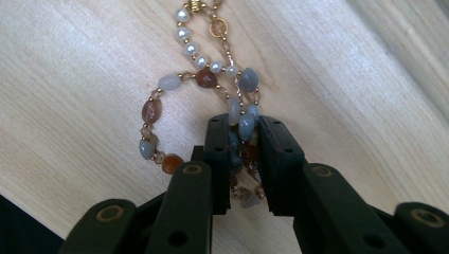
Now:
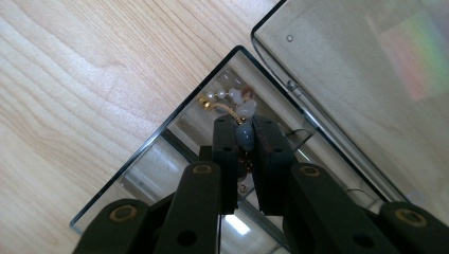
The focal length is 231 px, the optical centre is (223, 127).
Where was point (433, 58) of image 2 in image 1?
out of view
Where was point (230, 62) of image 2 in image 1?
out of view
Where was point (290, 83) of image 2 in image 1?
out of view
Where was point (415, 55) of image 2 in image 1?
out of view
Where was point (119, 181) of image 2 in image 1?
out of view
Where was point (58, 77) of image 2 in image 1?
out of view
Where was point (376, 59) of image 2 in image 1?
out of view
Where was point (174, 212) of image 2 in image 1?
on the gripper
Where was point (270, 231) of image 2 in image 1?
out of view
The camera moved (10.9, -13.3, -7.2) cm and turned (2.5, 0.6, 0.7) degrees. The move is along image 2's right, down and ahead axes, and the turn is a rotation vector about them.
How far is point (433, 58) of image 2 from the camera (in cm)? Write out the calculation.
In image 1: out of view, so can't triangulate
Depth: about 14.4 cm
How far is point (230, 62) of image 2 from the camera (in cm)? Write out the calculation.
In image 1: out of view, so can't triangulate
Depth: about 14.2 cm
